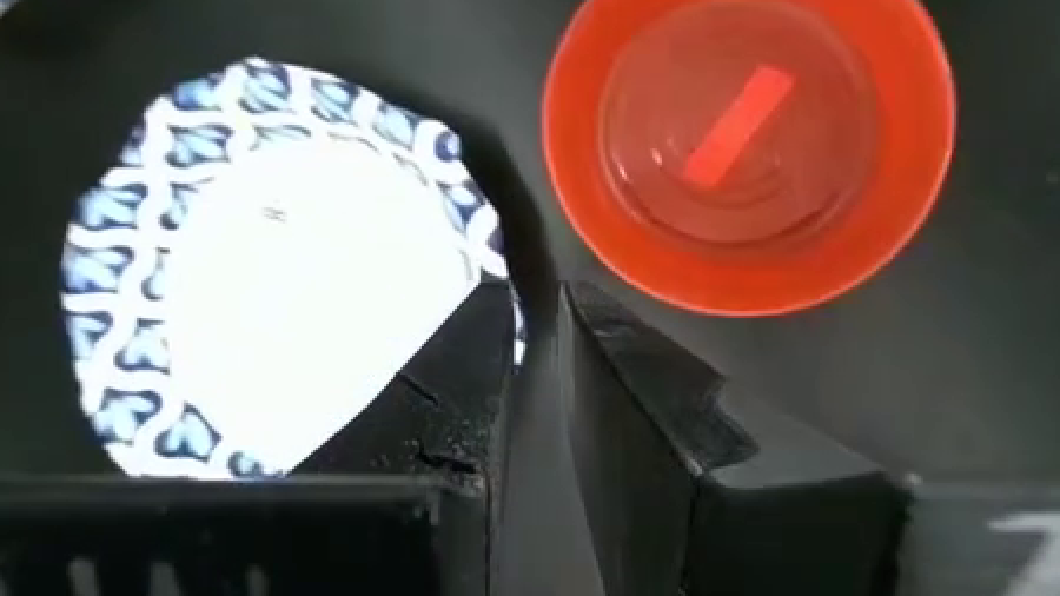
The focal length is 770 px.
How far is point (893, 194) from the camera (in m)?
0.234
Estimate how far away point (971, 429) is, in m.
0.253
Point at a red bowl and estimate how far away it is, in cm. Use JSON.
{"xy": [745, 116], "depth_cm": 26.5}
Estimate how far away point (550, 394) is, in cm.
29.1
